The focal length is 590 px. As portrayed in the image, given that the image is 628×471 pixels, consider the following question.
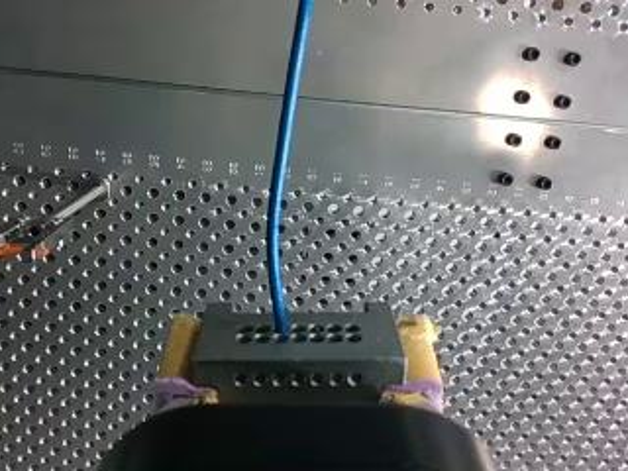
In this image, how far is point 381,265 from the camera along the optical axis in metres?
0.47

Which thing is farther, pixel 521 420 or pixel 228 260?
pixel 521 420

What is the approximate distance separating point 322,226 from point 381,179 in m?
0.06

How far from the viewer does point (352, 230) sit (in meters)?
0.47

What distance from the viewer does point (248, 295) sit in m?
0.48

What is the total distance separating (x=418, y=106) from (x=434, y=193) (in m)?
0.07

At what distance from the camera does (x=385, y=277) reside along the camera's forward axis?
479mm

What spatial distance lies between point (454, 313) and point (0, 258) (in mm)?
366

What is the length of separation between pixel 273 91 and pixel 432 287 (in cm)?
20.0

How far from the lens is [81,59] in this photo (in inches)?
16.54

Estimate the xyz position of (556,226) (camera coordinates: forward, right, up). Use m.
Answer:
(0.473, 0.190, 0.007)

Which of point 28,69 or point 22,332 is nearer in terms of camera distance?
point 28,69

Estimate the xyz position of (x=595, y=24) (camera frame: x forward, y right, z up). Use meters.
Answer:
(0.431, 0.199, 0.149)

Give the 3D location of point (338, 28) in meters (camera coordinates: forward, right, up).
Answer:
(0.423, 0.017, 0.146)

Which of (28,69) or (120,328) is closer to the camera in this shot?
(28,69)

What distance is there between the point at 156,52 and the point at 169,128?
0.176 ft

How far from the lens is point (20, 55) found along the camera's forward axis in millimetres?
417

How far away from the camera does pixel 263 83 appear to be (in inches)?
16.94

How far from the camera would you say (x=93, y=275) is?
465 millimetres

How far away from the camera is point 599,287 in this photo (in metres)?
0.49

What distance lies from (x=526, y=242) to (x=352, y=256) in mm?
138

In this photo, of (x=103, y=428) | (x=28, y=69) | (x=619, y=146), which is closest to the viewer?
(x=28, y=69)

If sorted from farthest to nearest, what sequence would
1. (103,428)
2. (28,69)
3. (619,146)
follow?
(103,428)
(619,146)
(28,69)
